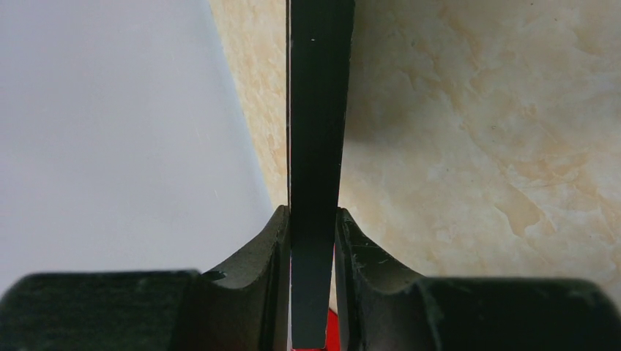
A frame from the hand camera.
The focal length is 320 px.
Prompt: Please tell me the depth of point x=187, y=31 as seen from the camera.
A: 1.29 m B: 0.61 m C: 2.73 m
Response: B

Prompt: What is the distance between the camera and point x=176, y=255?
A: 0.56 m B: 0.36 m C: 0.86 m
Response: A

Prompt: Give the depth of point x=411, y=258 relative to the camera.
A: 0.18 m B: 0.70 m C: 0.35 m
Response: C

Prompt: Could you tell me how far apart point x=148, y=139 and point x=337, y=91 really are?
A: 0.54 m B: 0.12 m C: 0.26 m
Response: A

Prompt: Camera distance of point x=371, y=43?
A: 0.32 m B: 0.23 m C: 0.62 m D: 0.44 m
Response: A

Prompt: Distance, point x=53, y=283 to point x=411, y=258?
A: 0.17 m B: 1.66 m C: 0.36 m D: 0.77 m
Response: C

